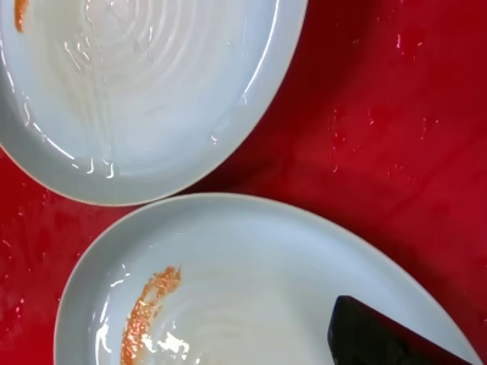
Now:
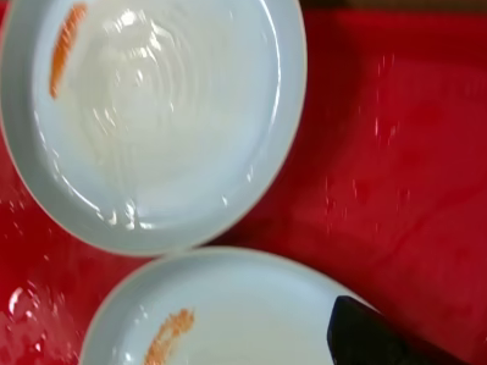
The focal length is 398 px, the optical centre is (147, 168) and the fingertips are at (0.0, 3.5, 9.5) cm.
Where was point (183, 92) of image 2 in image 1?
[164, 11]
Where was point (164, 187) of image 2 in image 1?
[145, 128]
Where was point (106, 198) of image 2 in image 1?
[82, 145]
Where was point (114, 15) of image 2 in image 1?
out of view
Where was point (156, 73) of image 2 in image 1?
out of view
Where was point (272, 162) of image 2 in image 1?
[268, 91]
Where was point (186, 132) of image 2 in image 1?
[168, 61]
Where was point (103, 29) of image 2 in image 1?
out of view
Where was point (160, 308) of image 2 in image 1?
[143, 265]
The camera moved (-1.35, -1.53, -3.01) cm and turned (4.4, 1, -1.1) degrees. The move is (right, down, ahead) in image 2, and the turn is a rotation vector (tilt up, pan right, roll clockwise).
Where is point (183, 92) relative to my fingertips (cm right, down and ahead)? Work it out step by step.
Same point in image 1: (164, 11)
Lens distortion: small
Corrected for the turn = (164, 11) rotated by (-4.4, -1, 1.1) degrees = (159, 46)
Disparity in y = 46 − 92 = -46 px
Pixels from centre = 46 − 168 = -122 px
Depth = (focal length × move down − pixels from centre × move ahead) / disparity = (398 × (-1.53) − (-122) × (-3.01)) / (-46) = (-608.94 − 367.22) / (-46) = -976.16 / (-46) = 21.2 cm
Right of the camera = (x − centre x) × depth / focal length = (183 − 147) × 21.2 / 398 = 1.9 cm
Down from the camera = (y − centre y) × depth / focal length = (92 − 168) × 21.2 / 398 = -4.0 cm
From the fingertips = (right, down, depth) − fingertips = (1.9, -4.0, 21.2) − (0.0, 3.5, 9.5) = (1.9, -7.5, 11.7) cm
Is that point where the fingertips would close? no
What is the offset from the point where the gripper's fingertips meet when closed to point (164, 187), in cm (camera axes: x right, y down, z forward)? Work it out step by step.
Same point in image 1: (145, 128)
Lens distortion: small
Corrected for the turn = (145, 128) rotated by (-4.4, -1, 1.1) degrees = (139, 159)
Disparity in y = 159 − 187 = -28 px
Pixels from centre = 159 − 168 = -9 px
Depth = (focal length × move down − pixels from centre × move ahead) / disparity = (398 × (-1.53) − (-9) × (-3.01)) / (-28) = (-608.94 − 27.09) / (-28) = -636.03 / (-28) = 22.7 cm
Right of the camera = (x − centre x) × depth / focal length = (164 − 147) × 22.7 / 398 = 1.0 cm
Down from the camera = (y − centre y) × depth / focal length = (187 − 168) × 22.7 / 398 = 1.1 cm
From the fingertips = (right, down, depth) − fingertips = (1.0, 1.1, 22.7) − (0.0, 3.5, 9.5) = (1.0, -2.4, 13.2) cm
Is that point where the fingertips would close? no
